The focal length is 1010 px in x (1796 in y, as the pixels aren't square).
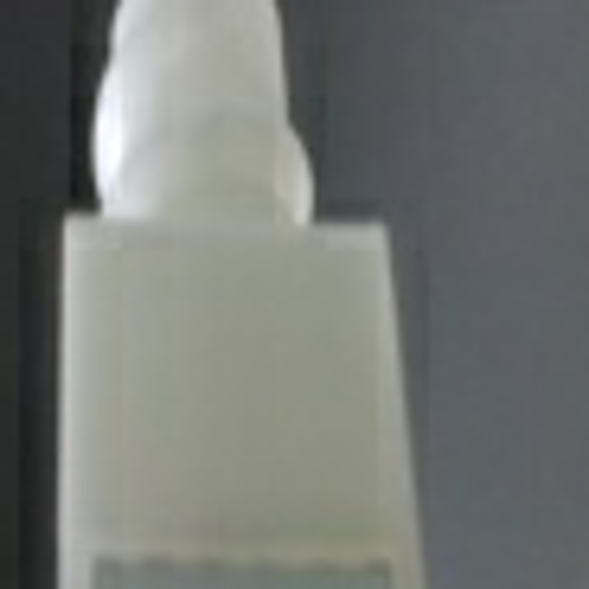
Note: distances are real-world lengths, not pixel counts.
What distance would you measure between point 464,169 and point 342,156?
0.032 meters

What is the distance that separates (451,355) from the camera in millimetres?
305

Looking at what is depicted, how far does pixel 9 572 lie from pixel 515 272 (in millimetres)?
170

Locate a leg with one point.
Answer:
(227, 419)

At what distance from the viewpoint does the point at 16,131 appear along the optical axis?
24.6 centimetres

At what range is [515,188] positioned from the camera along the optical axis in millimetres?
277

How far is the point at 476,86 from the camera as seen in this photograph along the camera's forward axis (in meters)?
0.258

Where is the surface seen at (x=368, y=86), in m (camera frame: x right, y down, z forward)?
(0.018, -0.029, 0.253)

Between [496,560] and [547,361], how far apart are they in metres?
0.062

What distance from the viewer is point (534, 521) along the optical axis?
0.350 meters

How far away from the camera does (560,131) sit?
269mm

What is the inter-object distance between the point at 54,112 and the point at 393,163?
88 mm

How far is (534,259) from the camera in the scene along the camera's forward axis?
0.951ft

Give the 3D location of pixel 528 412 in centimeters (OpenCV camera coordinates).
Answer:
(7.1, 2.0, 32.1)

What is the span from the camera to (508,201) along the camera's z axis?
278mm
